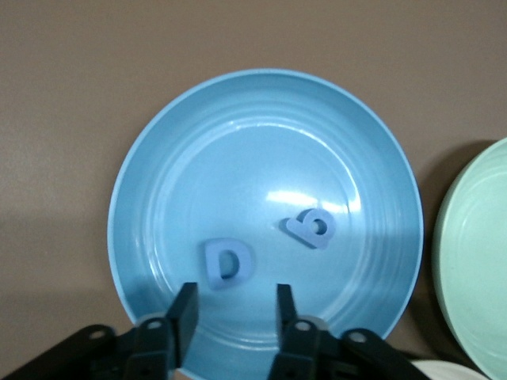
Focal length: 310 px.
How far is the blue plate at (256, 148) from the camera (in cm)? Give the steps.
Actual size ≈ 19.5 cm
Edge pixels: (112, 272), (409, 169)
Size in pixels = √((409 - 112)² + (272 - 169)²) = 314 px
Distance = focal length · actual size / size in pixels = 310 · 19.5 / 314 = 19.3 cm
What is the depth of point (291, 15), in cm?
22.6
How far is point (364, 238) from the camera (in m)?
0.219
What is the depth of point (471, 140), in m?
0.255
